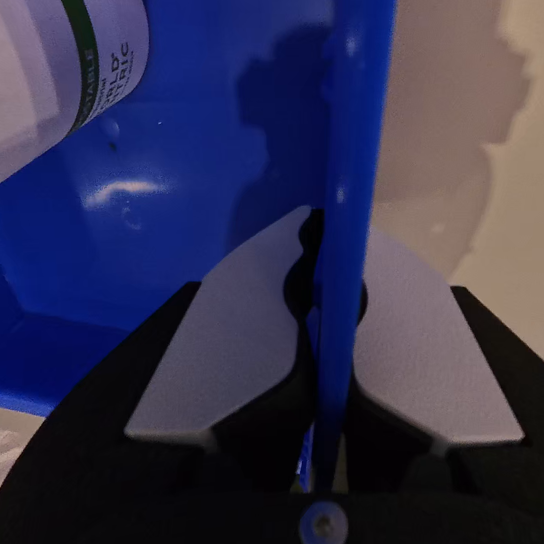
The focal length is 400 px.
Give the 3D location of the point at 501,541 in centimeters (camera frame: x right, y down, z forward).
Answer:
(2.8, 3.2, 4.6)

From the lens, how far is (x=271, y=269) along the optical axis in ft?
0.326

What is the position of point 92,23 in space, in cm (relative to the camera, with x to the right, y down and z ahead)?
(-4.4, -6.4, 10.6)

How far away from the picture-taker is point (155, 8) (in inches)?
5.19

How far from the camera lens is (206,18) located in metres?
0.128

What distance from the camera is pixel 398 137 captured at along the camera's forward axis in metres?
0.139

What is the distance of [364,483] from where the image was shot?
0.283 feet

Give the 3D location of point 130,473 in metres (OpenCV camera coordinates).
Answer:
(-0.019, 0.028, 0.063)

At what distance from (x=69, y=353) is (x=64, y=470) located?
197 millimetres

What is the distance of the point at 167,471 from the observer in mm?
62

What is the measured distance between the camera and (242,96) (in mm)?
141

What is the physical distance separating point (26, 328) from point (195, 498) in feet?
0.790

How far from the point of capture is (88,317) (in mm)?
251

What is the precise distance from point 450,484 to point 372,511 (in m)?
0.014

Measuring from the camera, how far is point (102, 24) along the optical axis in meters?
0.110
